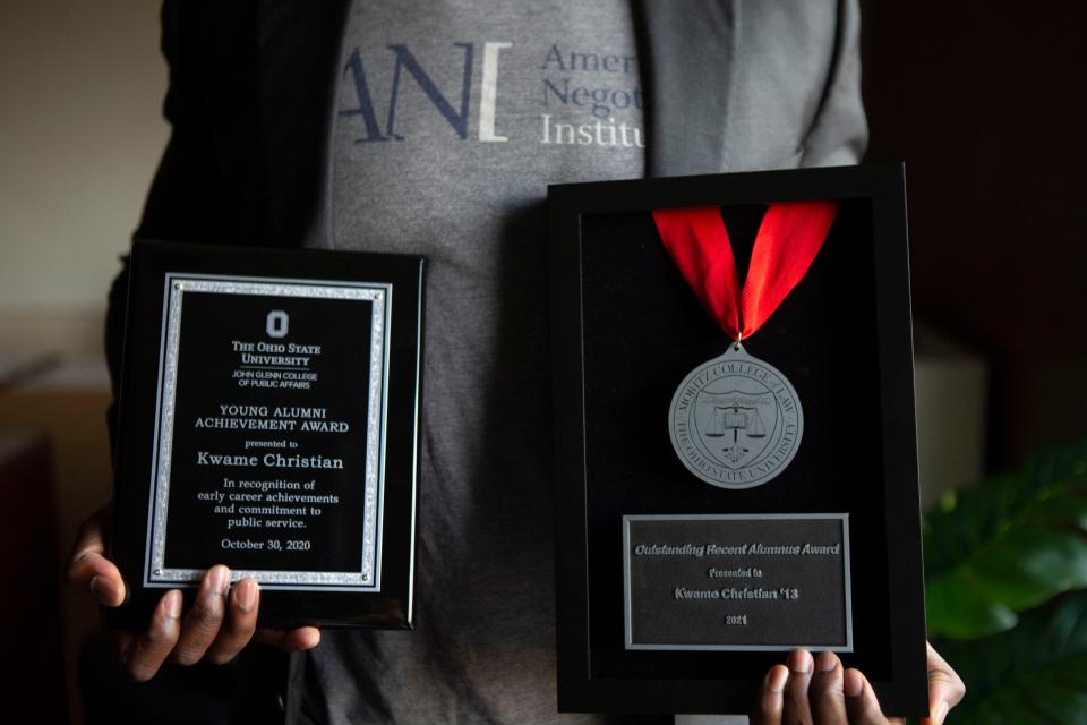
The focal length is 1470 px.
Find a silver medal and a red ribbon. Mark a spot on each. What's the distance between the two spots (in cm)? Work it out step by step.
Silver medal: pixel (736, 420), depth: about 84.0 cm
Red ribbon: pixel (767, 258), depth: about 84.8 cm
Gap in the image plane: about 9.5 cm
Depth gap = 84.8 - 84.0 = 0.8 cm
Total distance = sqrt(gap in the image plane^2 + depth gap^2) = sqrt(9.5^2 + 0.8^2) = 9.5 cm
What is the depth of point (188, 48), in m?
1.00
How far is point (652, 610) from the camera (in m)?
0.84
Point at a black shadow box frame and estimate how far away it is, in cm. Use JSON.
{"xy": [644, 472], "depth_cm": 85.2}
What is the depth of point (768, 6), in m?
0.94
